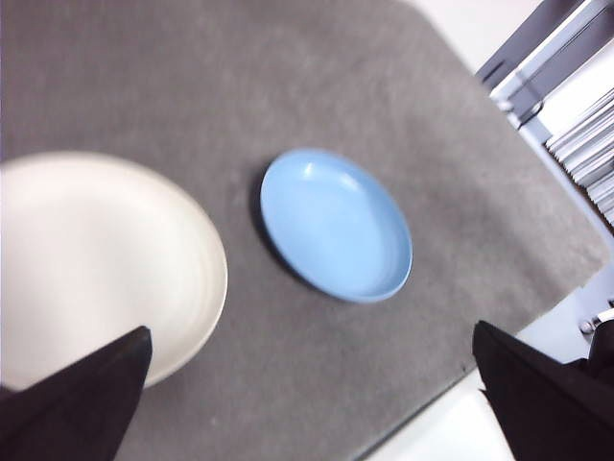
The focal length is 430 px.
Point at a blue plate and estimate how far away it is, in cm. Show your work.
Pixel: (336, 224)
Opposite edges: (264, 175), (407, 278)
Size in the image = √((407 - 264)² + (278 - 175)²) = 176 px
Physical size ≈ 19.6 cm
Depth = focal length · physical size / size in the image = 430 · 19.6 / 176 = 47.9 cm
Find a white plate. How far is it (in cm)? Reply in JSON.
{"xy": [97, 259], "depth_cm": 35.3}
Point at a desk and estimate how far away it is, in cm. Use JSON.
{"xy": [191, 78], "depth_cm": 52.7}
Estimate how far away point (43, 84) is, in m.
0.42
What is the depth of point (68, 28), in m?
0.47
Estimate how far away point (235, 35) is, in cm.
62.4
